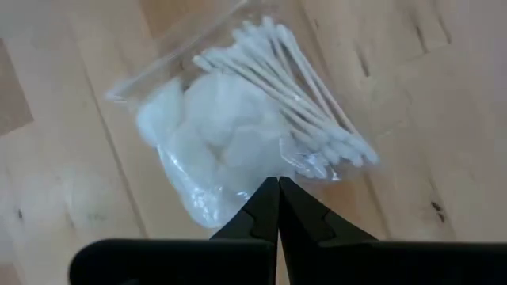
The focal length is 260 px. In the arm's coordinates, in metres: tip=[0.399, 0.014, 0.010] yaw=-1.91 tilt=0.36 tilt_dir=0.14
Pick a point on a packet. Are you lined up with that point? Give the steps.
Packet: pixel (268, 168)
Where the gripper would land: (281, 179)
Error right in the image ~ -0.005 m
Error up in the image ~ 0.007 m
Image right, in the arm's axes = (cos(yaw), sin(yaw)) = (cos(-1.91), sin(-1.91)) = (-0.333, -0.943)
Image up, in the arm's axes = (-sin(yaw), cos(yaw)) = (0.943, -0.333)
Move = error right * image right + error up * image up = -0.005 * (-0.333, -0.943) + 0.007 * (0.943, -0.333) = (0.008, 0.002) m
Target = tip + move = (0.399, 0.014) + (0.008, 0.002) = (0.407, 0.016) m
Length of the move = sqrt(0.008**2 + 0.002**2) = 0.008 m
Lined up (within 0.02 m)? 0.008 < 0.02, so yes
